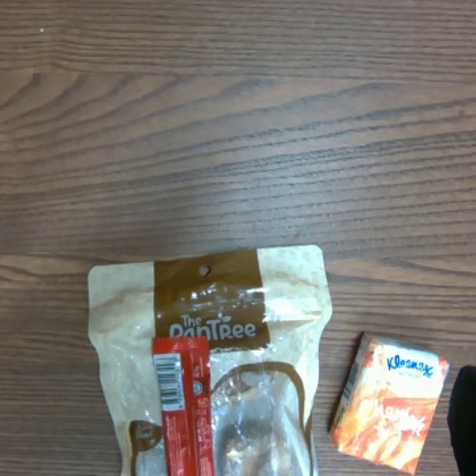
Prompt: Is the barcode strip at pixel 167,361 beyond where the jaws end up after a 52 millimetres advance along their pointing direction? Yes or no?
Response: yes

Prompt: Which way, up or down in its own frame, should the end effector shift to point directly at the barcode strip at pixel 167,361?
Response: down

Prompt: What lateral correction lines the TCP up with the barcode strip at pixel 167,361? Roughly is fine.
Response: left: 27 millimetres

